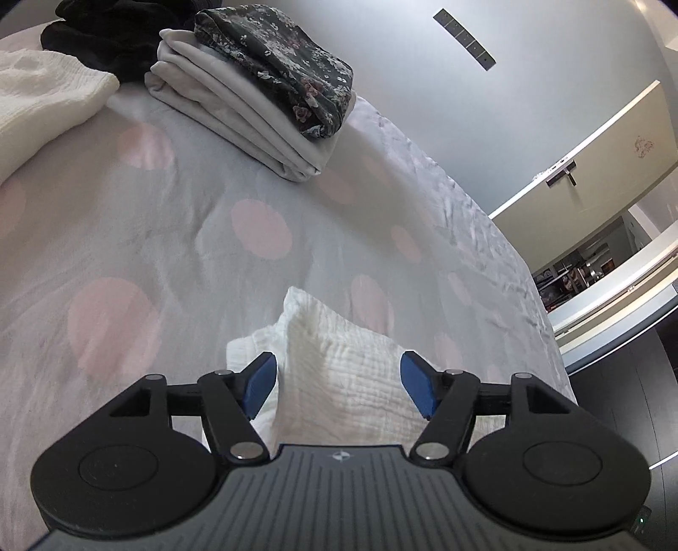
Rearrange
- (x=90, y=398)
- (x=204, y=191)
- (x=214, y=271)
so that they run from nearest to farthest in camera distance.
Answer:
(x=90, y=398) < (x=214, y=271) < (x=204, y=191)

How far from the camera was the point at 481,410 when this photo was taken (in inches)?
3.44

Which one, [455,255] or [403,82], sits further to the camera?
[403,82]

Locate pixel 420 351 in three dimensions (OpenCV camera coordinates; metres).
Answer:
(0.101, 0.088, 0.384)

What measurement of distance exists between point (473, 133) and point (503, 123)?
8.46 inches

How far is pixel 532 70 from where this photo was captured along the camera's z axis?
1.315m

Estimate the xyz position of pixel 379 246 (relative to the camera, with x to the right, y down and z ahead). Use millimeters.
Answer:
(56, -50, 448)

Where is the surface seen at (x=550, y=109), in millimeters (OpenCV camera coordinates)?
(1324, -1083, 1439)

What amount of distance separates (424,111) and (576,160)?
1.080 m

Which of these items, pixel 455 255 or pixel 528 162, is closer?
pixel 455 255

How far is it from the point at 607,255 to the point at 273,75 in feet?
19.855

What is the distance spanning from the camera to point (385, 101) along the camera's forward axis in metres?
1.630

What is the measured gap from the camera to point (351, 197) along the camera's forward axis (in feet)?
1.538

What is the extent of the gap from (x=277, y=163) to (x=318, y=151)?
53 millimetres

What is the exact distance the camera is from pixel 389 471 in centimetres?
5.4

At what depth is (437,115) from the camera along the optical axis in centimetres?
164.8

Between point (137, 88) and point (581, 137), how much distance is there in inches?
91.05

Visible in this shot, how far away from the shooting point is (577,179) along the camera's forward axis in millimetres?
1628

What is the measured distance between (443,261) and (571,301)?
11.071ft

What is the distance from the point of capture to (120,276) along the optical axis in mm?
190

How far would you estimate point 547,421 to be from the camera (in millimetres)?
60

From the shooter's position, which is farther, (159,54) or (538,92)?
(538,92)

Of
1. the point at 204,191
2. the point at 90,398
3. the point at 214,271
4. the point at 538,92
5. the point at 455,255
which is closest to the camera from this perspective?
the point at 90,398
